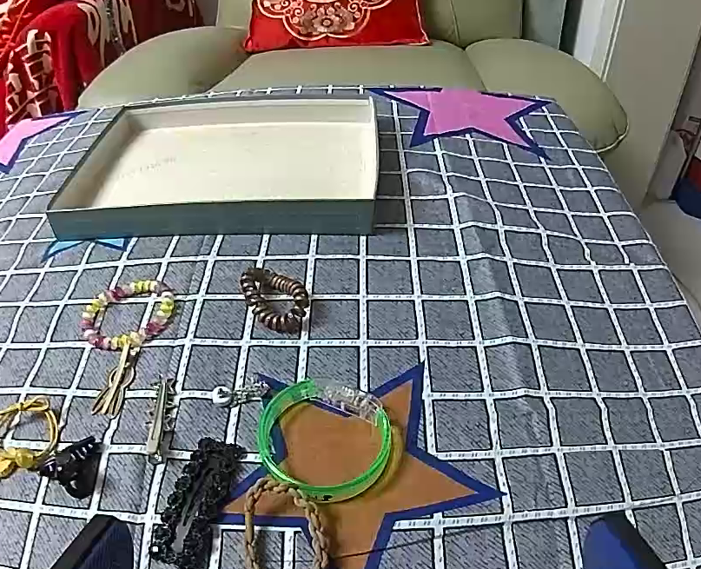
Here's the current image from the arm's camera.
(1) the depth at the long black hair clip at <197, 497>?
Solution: ~267 millimeters
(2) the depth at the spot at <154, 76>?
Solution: ~896 millimeters
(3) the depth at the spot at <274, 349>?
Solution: ~349 millimeters
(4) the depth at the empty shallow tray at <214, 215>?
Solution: ~421 millimeters
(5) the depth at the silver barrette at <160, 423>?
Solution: ~299 millimeters
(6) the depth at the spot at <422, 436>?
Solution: ~302 millimeters
